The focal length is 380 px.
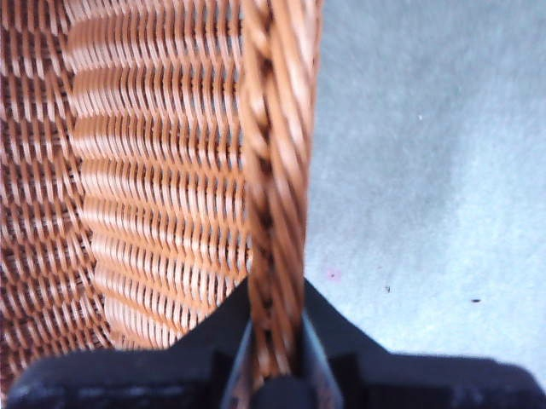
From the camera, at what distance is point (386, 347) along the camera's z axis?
27.5 centimetres

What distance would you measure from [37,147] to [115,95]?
62mm

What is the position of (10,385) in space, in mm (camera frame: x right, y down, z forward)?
(-153, 104, 217)

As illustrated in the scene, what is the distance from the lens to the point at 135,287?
217 millimetres

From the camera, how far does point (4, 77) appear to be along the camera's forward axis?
0.695 ft

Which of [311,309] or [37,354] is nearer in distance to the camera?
[311,309]

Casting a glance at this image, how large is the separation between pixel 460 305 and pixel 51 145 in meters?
0.276

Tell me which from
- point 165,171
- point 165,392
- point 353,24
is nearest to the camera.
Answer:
point 165,392

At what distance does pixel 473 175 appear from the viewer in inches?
9.54

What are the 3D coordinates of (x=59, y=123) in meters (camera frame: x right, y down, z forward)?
(-0.131, -0.048, 0.230)

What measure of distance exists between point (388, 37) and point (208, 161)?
0.146 m

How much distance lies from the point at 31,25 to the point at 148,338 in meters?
0.188

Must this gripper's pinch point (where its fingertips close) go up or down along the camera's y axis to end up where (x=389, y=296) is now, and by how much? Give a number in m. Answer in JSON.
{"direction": "down", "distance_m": 0.039}

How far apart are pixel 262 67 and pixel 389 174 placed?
0.187 meters

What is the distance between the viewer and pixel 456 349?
0.863ft

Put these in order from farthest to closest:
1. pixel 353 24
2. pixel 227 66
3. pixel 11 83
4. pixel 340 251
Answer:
1. pixel 340 251
2. pixel 353 24
3. pixel 11 83
4. pixel 227 66

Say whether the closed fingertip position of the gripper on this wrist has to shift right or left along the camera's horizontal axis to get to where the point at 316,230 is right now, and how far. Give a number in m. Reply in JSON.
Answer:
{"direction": "right", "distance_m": 0.026}

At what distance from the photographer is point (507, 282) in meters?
0.248

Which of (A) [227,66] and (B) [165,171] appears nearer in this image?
(A) [227,66]

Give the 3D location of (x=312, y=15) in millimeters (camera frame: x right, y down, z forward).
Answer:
(7, -39, 80)

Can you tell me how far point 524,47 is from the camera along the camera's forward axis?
0.224m

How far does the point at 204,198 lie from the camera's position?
0.593 feet

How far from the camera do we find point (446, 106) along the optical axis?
239 mm

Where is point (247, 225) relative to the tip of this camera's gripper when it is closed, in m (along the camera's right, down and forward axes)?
(-0.014, -0.016, 0.034)

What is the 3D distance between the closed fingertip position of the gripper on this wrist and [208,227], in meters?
0.061
